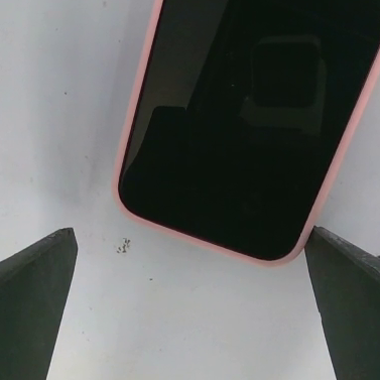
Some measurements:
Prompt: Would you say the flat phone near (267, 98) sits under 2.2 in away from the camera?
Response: No.

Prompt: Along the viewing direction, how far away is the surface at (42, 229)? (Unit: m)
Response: 0.169 m.

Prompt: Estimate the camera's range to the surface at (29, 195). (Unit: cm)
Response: 16.6 cm.

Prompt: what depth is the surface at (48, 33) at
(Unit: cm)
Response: 14.6 cm.

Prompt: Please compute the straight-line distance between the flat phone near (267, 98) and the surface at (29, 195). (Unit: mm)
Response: 105 mm.

